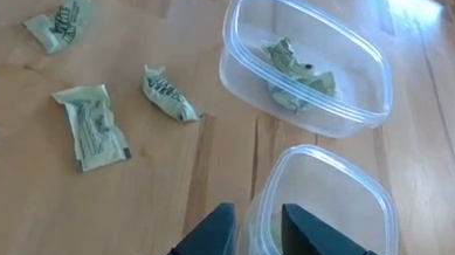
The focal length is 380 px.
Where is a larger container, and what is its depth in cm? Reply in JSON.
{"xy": [270, 15], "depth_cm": 34.1}
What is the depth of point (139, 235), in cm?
22.0
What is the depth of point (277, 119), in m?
0.308
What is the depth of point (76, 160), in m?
0.224
